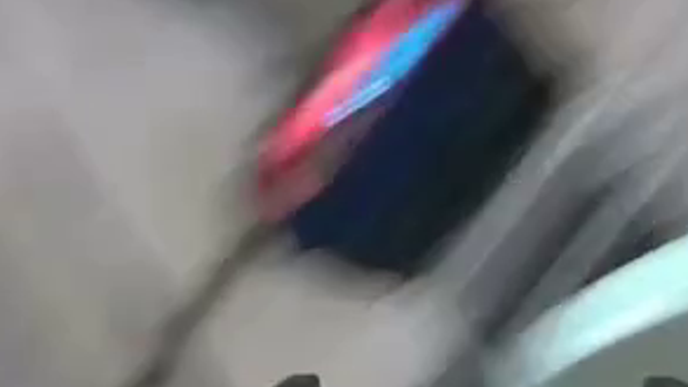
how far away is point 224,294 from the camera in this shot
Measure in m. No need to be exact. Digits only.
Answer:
1.7
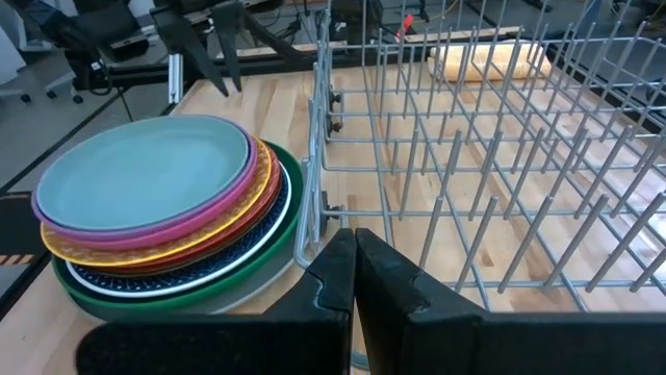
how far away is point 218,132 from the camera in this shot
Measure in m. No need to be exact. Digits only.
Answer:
0.4
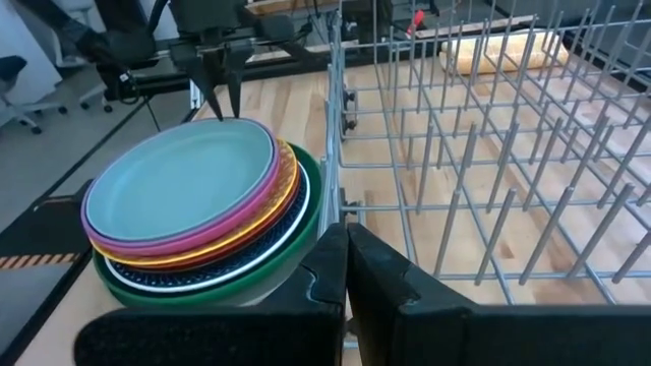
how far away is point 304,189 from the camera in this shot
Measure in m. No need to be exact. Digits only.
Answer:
0.3
